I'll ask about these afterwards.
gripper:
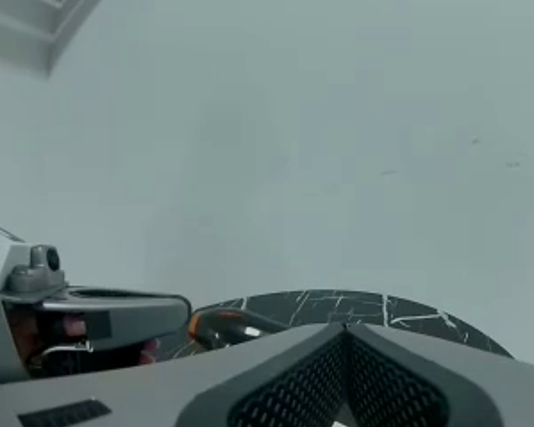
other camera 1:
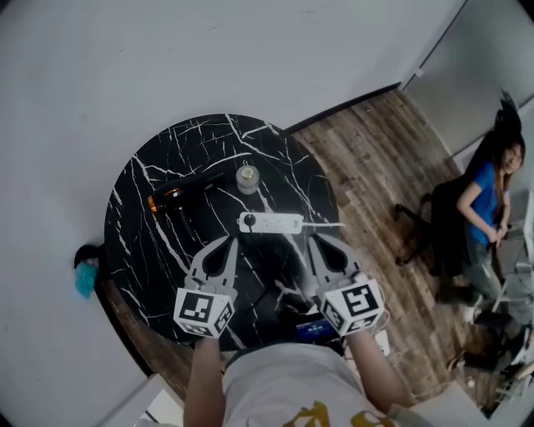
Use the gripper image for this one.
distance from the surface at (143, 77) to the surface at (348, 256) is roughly 859 millimetres
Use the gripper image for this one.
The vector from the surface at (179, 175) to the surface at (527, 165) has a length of 1040 millimetres.
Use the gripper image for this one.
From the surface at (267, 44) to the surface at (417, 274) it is 795 millimetres.
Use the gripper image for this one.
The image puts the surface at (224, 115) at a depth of 769 millimetres.
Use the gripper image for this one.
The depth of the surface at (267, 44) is 713 millimetres.
